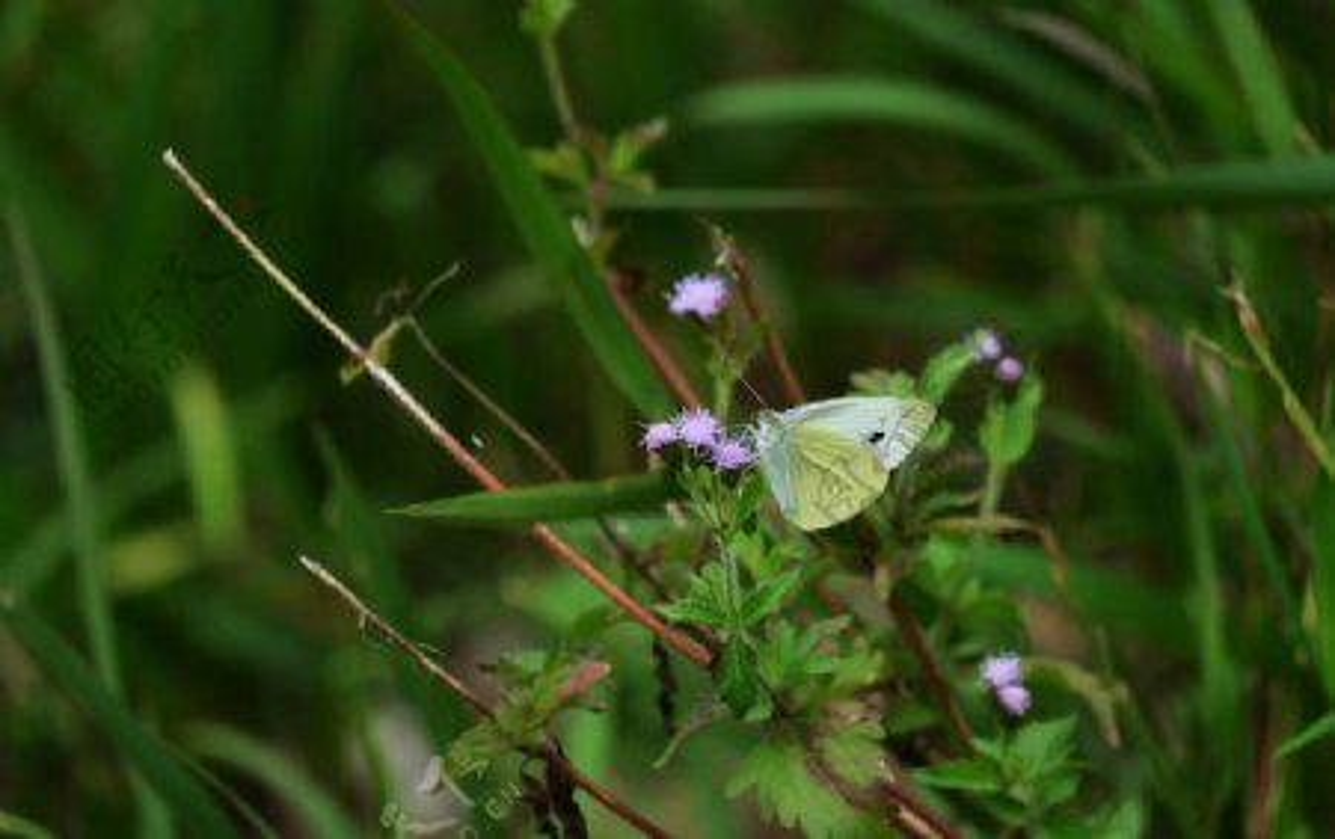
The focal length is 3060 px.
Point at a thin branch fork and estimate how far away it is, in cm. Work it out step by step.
Position in the image: (437, 428)
Edges: (164, 161), (704, 665)
Apparent size = sqrt((704 - 164)**2 + (665 - 161)**2) = 739 px
True size ~ 11.9 cm
Depth = focal length * true size / apparent size = 3060 * 11.9 / 739 = 49.3 cm
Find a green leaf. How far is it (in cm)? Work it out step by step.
Position in the image: (876, 111)
Edges: (686, 102), (1063, 152)
Apparent size = sqrt((1063 - 686)**2 + (152 - 102)**2) = 380 px
True size ~ 10.2 cm
Depth = focal length * true size / apparent size = 3060 * 10.2 / 380 = 82.1 cm
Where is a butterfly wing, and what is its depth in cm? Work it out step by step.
Position in the image: (838, 455)
Edges: (769, 487), (933, 407)
Apparent size = sqrt((933 - 769)**2 + (487 - 407)**2) = 182 px
True size ~ 2.8 cm
Depth = focal length * true size / apparent size = 3060 * 2.8 / 182 = 47.1 cm
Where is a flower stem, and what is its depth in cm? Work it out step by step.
Position in the image: (757, 315)
Edges: (716, 229), (799, 404)
Apparent size = sqrt((799 - 716)**2 + (404 - 229)**2) = 194 px
True size ~ 3.2 cm
Depth = focal length * true size / apparent size = 3060 * 3.2 / 194 = 50.5 cm
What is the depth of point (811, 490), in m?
0.471
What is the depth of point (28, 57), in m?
0.937
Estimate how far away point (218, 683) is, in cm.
85.0
